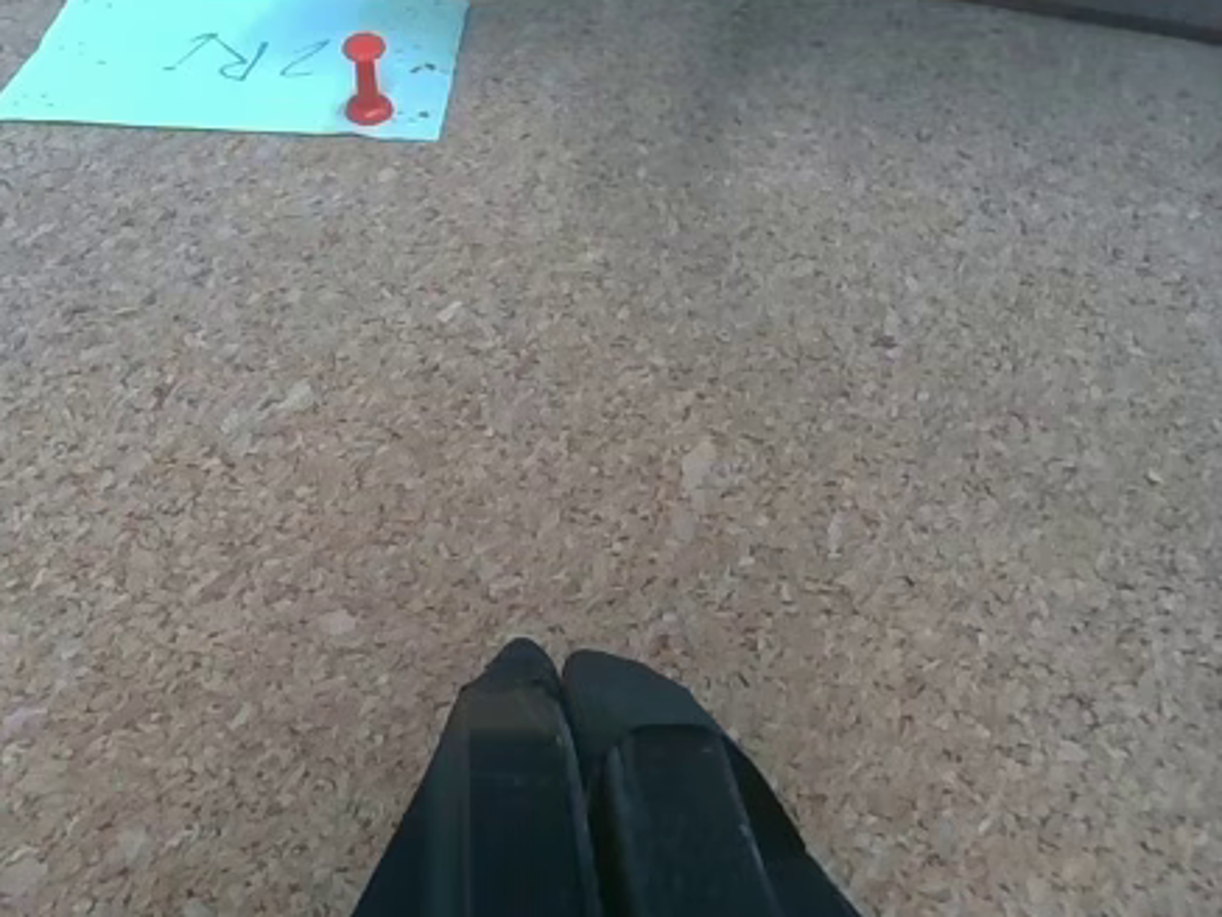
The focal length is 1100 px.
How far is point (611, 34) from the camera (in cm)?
19.8
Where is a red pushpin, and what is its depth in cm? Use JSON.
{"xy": [367, 107], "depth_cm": 18.0}
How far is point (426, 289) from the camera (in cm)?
14.9
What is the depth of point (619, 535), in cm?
12.1
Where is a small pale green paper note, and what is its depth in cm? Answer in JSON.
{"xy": [144, 51], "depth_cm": 19.4}
